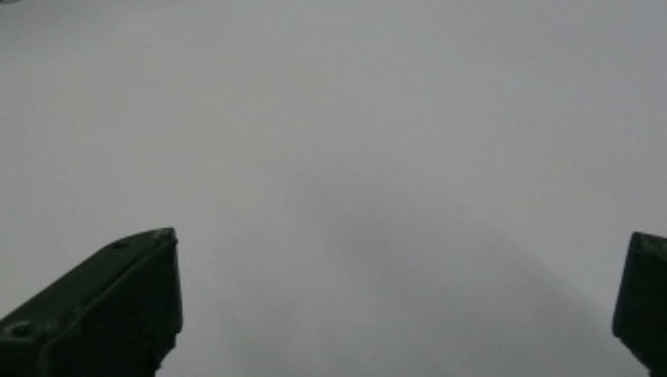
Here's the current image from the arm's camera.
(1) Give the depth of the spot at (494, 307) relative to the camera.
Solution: 14.2 centimetres or so.
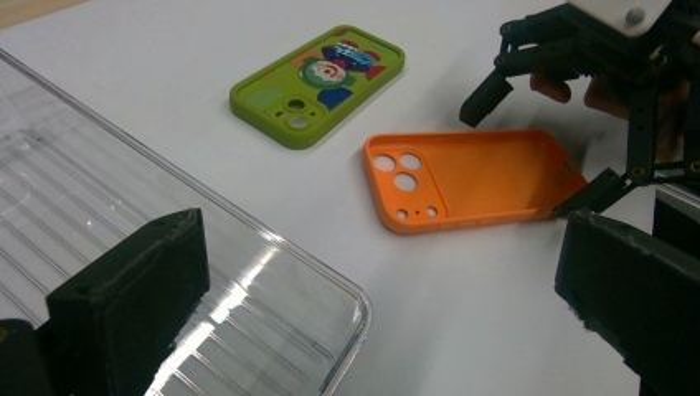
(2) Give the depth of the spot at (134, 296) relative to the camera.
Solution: 6.2 centimetres or so.
